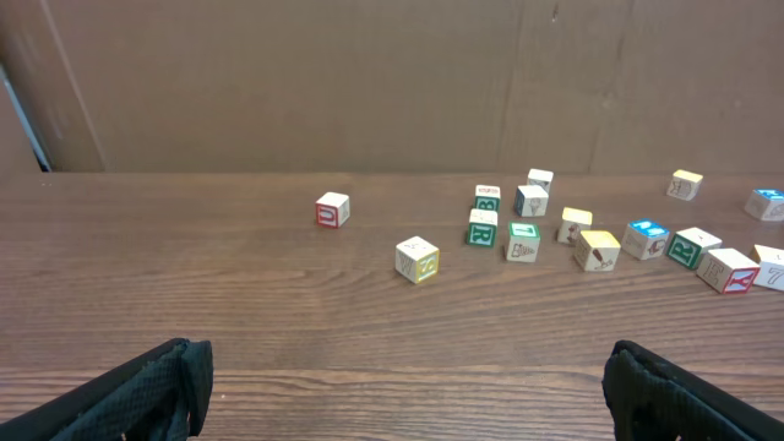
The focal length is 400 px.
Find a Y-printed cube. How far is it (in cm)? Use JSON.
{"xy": [418, 256], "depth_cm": 37.6}
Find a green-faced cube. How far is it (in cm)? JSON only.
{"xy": [692, 243], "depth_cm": 40.2}
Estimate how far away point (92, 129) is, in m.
0.64
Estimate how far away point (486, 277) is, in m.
0.40
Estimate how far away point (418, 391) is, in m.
0.28
